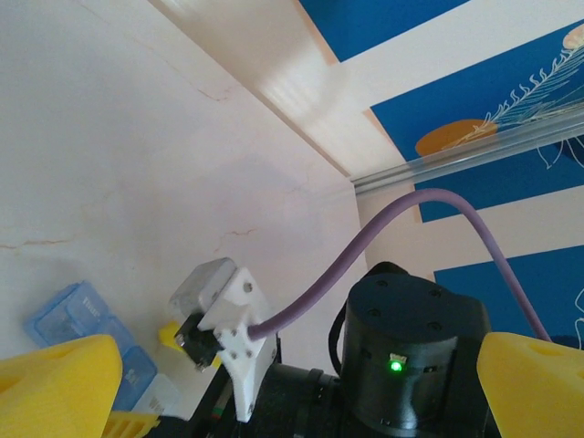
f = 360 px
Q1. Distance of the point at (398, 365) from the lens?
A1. I'd estimate 6.1 inches.

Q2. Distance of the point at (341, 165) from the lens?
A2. I'd estimate 32.0 inches.

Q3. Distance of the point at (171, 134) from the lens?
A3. I'd estimate 14.1 inches.

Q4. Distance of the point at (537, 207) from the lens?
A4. I'd estimate 27.9 inches.

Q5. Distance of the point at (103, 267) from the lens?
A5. I'd estimate 10.3 inches.

